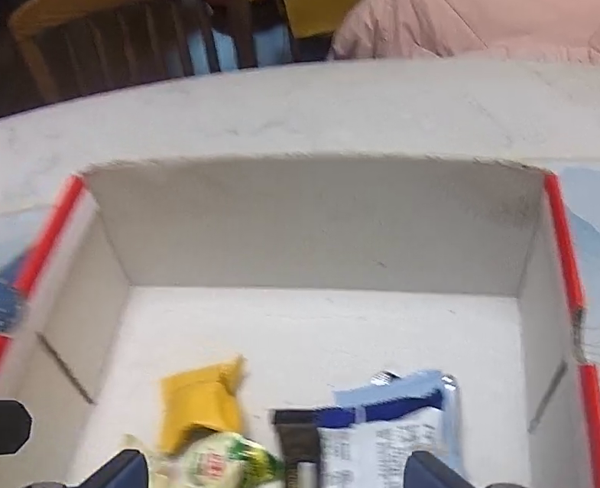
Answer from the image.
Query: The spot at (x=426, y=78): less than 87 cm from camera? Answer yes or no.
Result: Yes.
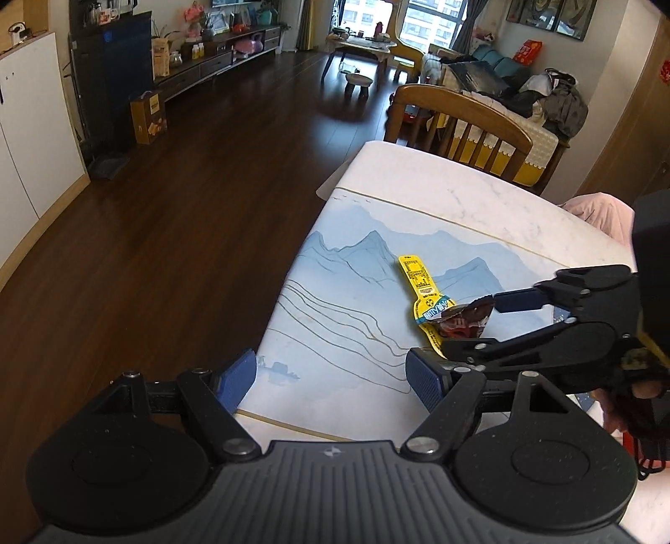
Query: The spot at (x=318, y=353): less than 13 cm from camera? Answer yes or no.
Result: No.
